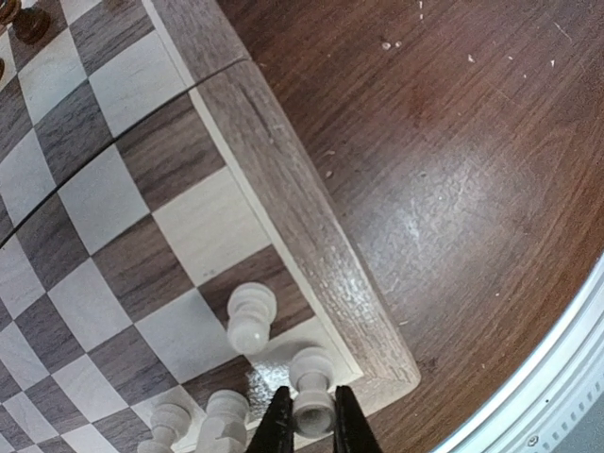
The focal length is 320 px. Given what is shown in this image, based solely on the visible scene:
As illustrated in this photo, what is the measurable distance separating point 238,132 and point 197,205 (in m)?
0.027

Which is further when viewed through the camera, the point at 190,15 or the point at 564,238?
the point at 564,238

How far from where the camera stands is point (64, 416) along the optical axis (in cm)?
10.5

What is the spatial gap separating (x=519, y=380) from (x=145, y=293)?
210mm

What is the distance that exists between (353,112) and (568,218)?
0.140 m

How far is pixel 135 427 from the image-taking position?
0.109 m

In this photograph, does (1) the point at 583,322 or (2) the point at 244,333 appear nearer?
(2) the point at 244,333

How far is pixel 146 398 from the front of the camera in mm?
108

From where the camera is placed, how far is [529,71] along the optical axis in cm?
12.9

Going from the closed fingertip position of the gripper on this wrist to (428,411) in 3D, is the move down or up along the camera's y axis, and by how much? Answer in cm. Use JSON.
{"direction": "down", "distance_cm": 4.6}

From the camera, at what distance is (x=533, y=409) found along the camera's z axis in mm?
162

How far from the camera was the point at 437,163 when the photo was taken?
0.131 m

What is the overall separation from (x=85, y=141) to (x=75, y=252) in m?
0.041

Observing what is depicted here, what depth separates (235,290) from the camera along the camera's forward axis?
10.3 centimetres

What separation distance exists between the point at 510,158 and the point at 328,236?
10.5 centimetres

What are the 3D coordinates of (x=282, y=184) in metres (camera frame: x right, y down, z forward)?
(-0.009, -0.016, 0.100)

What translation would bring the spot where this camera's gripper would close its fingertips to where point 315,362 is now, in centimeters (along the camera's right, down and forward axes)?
(0.0, -1.1, 0.7)

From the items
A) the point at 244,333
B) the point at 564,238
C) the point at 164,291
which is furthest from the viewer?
the point at 564,238

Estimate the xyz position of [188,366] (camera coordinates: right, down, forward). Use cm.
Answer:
(-4.6, 4.9, 10.7)

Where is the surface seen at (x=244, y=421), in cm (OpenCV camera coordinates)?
(-2.6, 7.3, 10.9)

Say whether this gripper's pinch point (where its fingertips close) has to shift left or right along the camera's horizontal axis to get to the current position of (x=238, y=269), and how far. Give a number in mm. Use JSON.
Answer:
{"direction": "left", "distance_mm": 25}

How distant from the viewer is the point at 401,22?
0.119 meters

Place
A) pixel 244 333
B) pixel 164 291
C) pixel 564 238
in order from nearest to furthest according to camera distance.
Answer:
pixel 244 333 < pixel 164 291 < pixel 564 238

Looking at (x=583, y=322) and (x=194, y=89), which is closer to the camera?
(x=194, y=89)

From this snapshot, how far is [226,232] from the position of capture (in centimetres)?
10.1

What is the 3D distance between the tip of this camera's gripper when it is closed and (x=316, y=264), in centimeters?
4.5

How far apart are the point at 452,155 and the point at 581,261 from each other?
12.0cm
